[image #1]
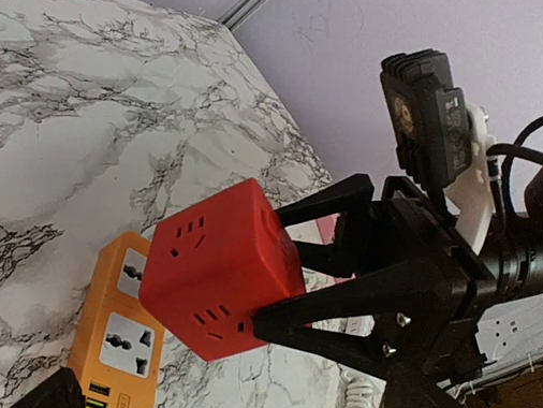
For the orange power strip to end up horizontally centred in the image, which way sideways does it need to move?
Right

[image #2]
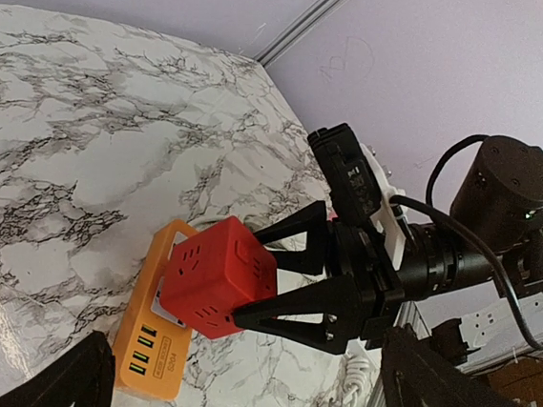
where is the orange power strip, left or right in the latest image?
Left

